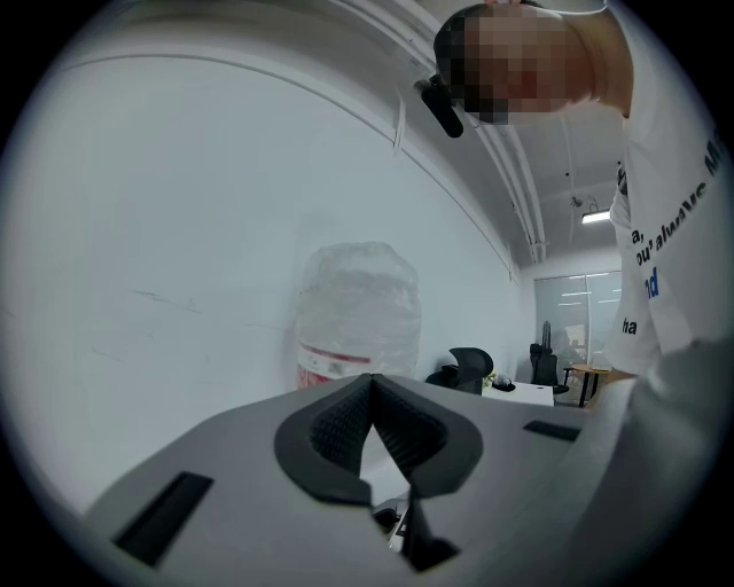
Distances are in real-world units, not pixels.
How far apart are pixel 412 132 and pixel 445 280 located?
100.6 centimetres

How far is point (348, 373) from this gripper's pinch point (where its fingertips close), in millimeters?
160

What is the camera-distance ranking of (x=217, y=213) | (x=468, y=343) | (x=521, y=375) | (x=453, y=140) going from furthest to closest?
(x=521, y=375)
(x=453, y=140)
(x=468, y=343)
(x=217, y=213)

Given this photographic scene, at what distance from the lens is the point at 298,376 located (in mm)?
284

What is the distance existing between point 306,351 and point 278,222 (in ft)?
1.131

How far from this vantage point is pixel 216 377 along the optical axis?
29.5 centimetres

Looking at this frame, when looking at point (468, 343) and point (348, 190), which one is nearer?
point (348, 190)

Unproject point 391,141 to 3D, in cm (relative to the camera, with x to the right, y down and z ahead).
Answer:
(12.2, -78.2, 73.6)

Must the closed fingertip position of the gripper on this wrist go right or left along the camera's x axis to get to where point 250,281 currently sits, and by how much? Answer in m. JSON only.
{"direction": "left", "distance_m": 0.288}

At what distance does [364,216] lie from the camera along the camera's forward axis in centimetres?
58.7

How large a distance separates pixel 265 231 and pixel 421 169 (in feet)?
3.084

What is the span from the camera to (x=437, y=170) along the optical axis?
987 millimetres

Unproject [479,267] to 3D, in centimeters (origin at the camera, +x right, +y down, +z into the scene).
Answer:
(91.9, -19.0, 127.8)

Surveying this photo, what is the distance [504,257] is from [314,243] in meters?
2.521

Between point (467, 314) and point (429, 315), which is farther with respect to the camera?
point (467, 314)

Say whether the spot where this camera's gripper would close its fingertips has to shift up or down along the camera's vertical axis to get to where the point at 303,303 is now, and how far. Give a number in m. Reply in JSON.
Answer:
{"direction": "up", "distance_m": 0.032}

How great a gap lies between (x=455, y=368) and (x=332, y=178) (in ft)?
3.268

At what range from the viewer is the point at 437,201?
3.058 ft

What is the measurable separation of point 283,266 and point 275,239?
7.6cm

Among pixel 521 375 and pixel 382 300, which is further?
pixel 521 375

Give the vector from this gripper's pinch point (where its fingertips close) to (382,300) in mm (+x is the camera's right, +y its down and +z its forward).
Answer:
(14, -37, 158)

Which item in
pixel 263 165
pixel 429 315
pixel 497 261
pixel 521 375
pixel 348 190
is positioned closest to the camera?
pixel 263 165

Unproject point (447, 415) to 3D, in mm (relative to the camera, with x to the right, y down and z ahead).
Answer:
(34, 53, 60)

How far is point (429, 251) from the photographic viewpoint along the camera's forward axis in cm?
81.5

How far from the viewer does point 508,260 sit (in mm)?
2203

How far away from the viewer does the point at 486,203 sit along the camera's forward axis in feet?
5.625

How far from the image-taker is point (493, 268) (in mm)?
1557
